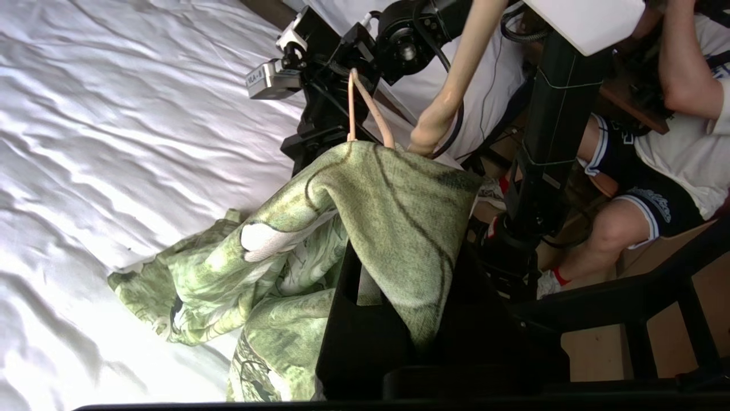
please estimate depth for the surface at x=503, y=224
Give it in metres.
0.584

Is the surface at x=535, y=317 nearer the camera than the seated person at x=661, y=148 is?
yes

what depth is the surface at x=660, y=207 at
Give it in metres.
1.066

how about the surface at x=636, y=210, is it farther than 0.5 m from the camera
yes

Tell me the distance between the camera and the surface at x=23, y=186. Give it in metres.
0.436

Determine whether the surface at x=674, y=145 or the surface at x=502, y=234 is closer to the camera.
surface at x=502, y=234

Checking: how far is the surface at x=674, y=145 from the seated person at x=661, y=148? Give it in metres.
0.030

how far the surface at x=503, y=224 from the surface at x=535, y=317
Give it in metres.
0.303

